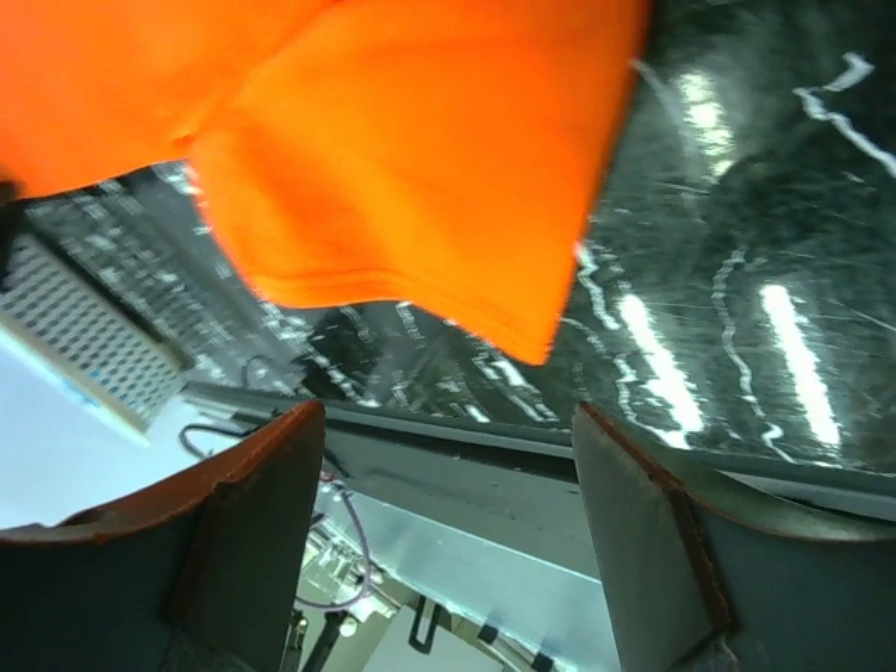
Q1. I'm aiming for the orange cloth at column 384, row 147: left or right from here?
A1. left

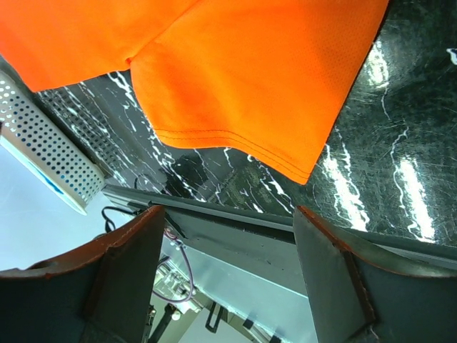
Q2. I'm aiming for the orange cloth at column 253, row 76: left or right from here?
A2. right

